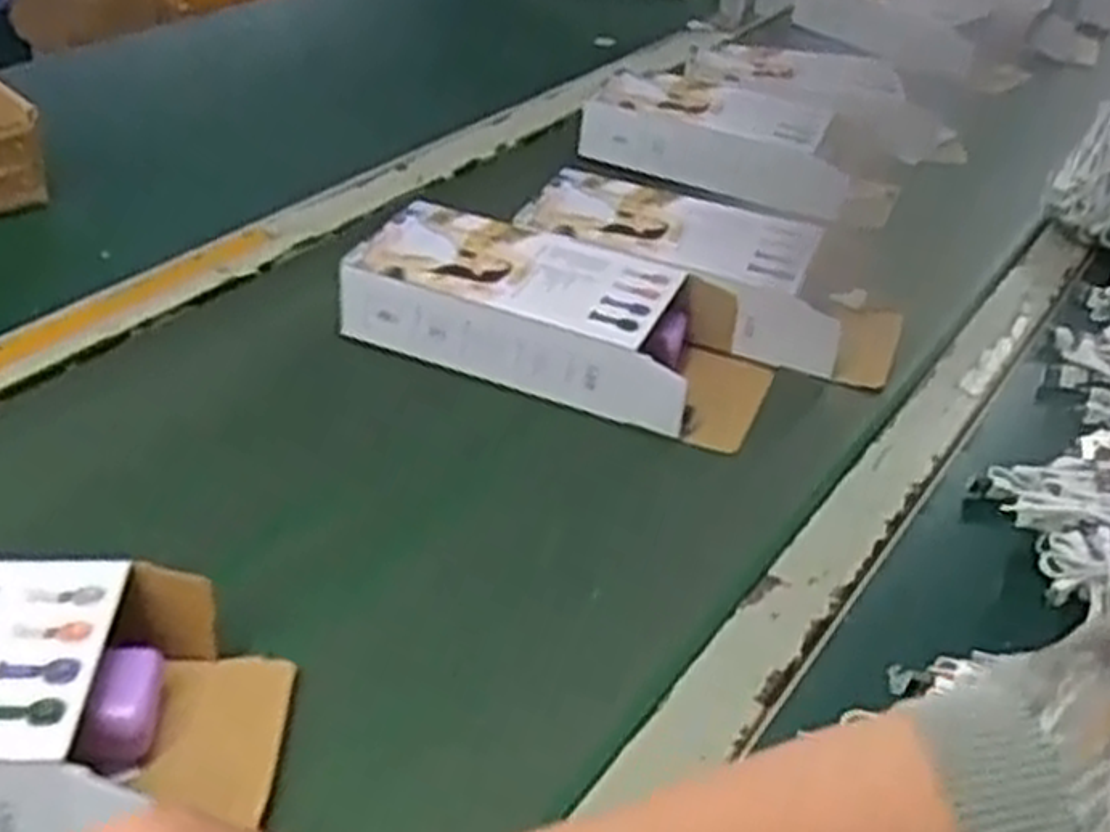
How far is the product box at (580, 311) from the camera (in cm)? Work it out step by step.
Edge pixels: (343, 257), (770, 385)
True span ≈ 27.3 cm
Span in the image = √((770 − 343)² + (385 − 257)²) = 446 px
Focal length ≈ 1210 px
Depth = focal length × true span / span in the image = 1210 × 27.3 / 446 = 74.1 cm
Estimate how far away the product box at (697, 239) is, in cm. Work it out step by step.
Edge pixels: (517, 224), (900, 316)
True span ≈ 26.1 cm
Span in the image = √((900 − 517)² + (316 − 224)²) = 394 px
Depth = focal length × true span / span in the image = 1210 × 26.1 / 394 = 80.2 cm
